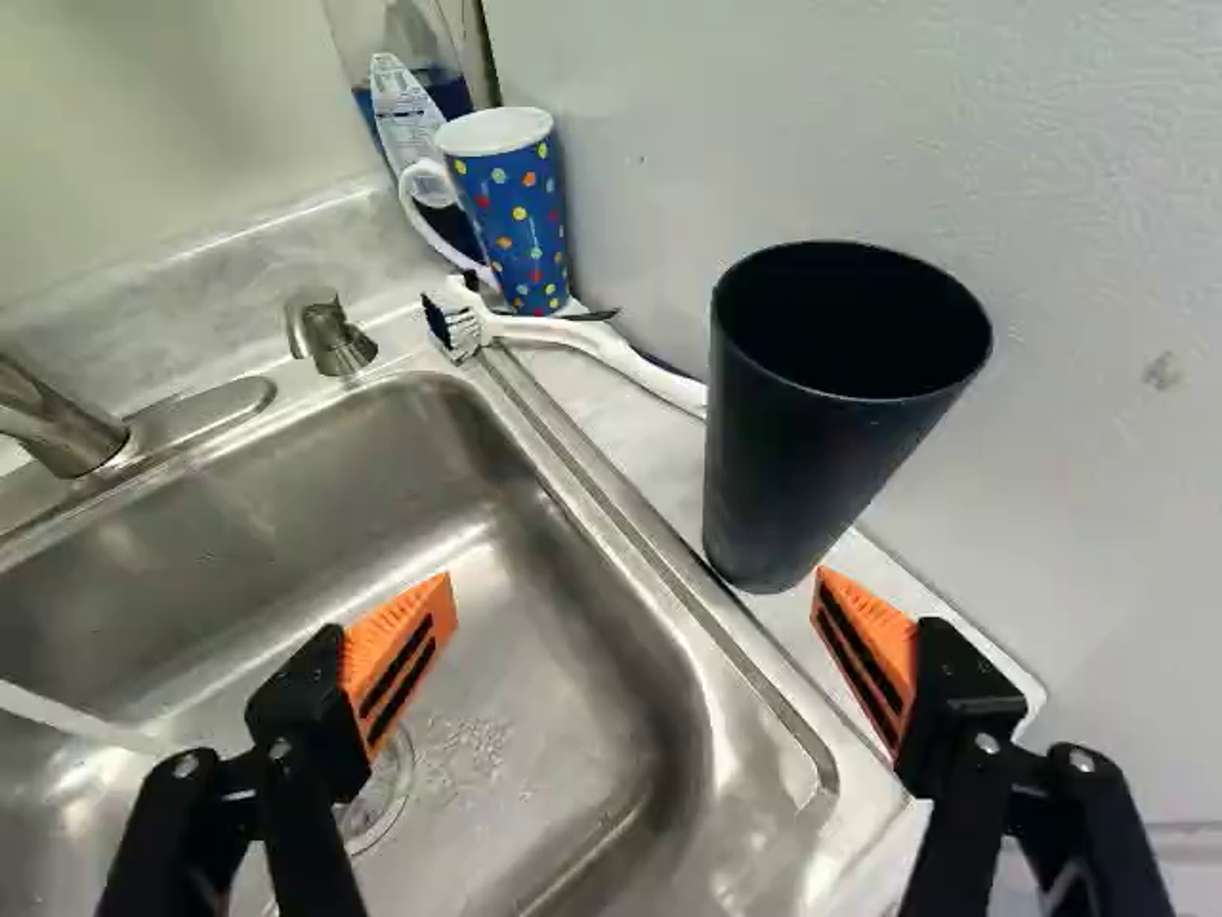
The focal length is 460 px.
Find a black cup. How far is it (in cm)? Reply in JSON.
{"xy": [820, 421], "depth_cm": 13.8}
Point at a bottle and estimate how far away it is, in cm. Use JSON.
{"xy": [405, 96], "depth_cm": 34.1}
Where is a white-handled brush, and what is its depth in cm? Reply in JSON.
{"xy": [600, 346], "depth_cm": 37.3}
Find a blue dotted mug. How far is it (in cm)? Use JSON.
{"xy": [518, 220], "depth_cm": 35.4}
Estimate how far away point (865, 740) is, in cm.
22.2
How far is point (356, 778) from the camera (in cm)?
11.9
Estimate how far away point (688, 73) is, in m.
0.23
